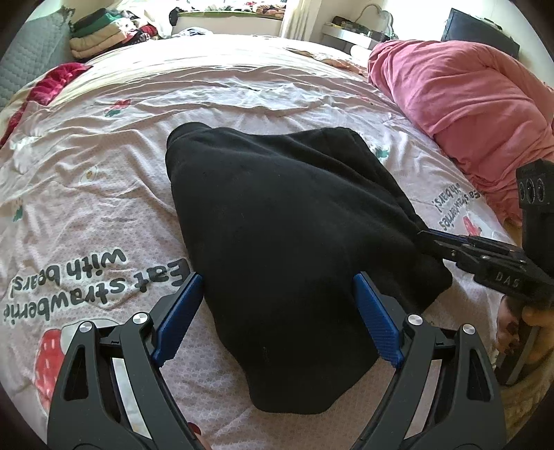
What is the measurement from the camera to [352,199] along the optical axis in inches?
6.05

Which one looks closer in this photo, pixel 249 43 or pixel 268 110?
pixel 268 110

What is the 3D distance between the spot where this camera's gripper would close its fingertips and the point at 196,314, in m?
0.068

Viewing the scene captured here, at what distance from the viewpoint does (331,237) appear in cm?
12.2

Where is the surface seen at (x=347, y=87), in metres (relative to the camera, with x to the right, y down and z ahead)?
(0.207, -0.388, 0.509)

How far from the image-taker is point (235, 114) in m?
0.310

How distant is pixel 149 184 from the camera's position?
0.672ft

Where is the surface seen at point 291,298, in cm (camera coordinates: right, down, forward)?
(0.8, 3.9, 10.3)

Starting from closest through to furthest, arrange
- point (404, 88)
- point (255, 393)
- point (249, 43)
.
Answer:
point (255, 393) → point (404, 88) → point (249, 43)

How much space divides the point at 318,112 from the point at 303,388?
401mm

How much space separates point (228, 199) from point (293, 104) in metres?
0.317

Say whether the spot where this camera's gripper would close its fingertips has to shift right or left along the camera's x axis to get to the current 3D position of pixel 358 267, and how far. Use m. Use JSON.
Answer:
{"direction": "right", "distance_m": 0.049}

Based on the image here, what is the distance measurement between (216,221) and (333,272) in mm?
76

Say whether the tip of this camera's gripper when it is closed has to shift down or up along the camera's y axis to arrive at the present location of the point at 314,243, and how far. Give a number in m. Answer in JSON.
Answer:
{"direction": "up", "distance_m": 0.022}

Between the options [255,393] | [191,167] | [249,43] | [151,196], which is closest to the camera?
[255,393]

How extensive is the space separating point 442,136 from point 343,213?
495 mm

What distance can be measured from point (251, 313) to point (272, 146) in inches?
6.02

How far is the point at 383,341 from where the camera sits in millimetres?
69

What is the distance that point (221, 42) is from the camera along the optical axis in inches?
31.14

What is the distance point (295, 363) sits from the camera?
3.63 inches

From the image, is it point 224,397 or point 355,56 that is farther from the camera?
point 355,56

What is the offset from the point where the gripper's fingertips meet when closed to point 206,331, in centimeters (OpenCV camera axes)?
(-4.9, 4.4, 0.2)

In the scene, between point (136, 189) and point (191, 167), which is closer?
point (191, 167)

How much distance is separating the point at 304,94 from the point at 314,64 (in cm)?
44.3

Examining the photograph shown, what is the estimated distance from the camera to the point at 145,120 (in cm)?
26.9

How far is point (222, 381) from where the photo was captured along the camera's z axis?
0.110 meters

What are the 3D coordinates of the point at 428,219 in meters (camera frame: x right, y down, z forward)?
(0.204, -0.001, 0.235)
